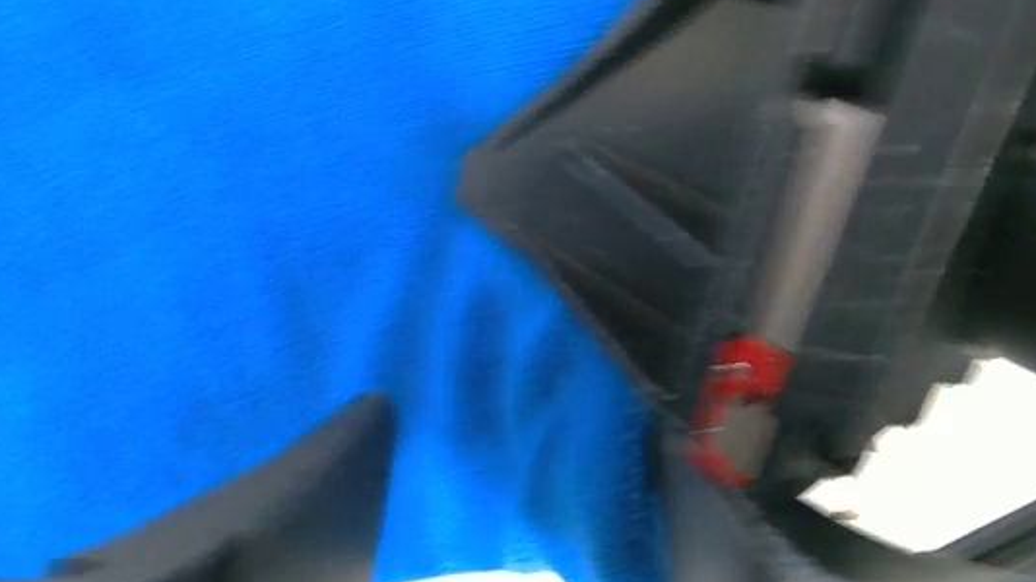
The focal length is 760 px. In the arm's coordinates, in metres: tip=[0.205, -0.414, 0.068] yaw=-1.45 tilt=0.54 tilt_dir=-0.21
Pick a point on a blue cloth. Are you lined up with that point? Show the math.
Blue cloth: pixel (220, 74)
Where the gripper would land: (504, 365)
Offset right in the image ≈ -0.055 m
Offset up in the image ≈ 0.062 m
Image right, in the arm's axes = (cos(yaw), sin(yaw)) = (cos(-1.45), sin(-1.45)) = (0.121, -0.993)
Image up, in the arm's axes = (-sin(yaw), cos(yaw)) = (0.993, 0.121)
Move = offset right * image right + offset up * image up = -0.055 * (0.121, -0.993) + 0.062 * (0.993, 0.121) = (0.055, 0.062) m
Goal = tip + move = (0.205, -0.414) + (0.055, 0.062) = (0.260, -0.352) m
Distance to move = sqrt(0.055^2 + 0.062^2) = 0.083 m
Lined up (within 0.02 m)? 0.083 >= 0.02, so no
